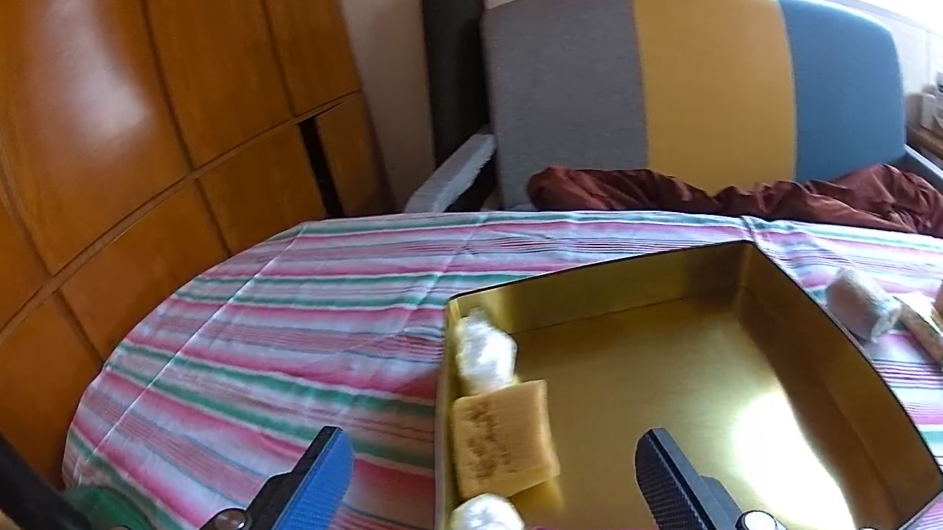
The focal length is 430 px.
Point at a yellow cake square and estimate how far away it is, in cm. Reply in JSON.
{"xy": [503, 445], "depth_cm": 24.7}
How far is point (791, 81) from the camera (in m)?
0.729
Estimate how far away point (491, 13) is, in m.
0.920
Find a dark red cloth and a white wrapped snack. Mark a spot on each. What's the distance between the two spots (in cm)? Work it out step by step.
Dark red cloth: at (812, 194), depth ≈ 45.0 cm
White wrapped snack: at (487, 358), depth ≈ 31.0 cm
Offset across the image ≈ 47.6 cm
Depth offset = 45.0 − 31.0 = 14.0 cm
Straight-line distance = √(offset across the image² + depth offset²) = √(47.6² + 14.0²) = 49.6 cm
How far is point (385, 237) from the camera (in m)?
0.603
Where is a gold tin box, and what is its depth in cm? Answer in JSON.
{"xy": [741, 384], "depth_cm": 28.1}
